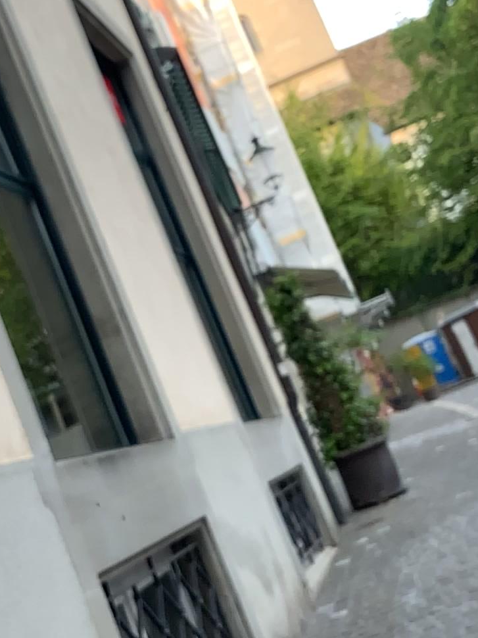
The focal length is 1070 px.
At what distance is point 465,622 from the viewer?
189 inches

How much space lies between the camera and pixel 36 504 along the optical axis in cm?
316

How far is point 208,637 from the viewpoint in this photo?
442cm

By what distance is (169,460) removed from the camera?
4.63 m

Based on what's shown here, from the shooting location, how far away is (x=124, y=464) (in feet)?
13.9
